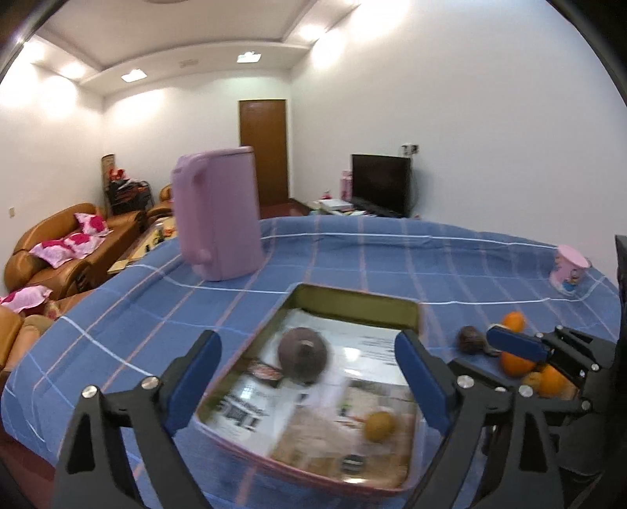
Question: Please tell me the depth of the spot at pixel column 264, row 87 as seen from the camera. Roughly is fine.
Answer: 336 cm

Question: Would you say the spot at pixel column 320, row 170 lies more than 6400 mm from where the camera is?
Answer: no

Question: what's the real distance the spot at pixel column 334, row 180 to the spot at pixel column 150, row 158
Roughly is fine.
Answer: 311 cm

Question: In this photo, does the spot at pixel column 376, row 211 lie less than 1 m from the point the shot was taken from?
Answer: no

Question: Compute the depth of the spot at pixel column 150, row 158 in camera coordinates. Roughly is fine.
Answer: 312 cm

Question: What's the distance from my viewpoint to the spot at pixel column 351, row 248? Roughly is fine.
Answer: 45 cm

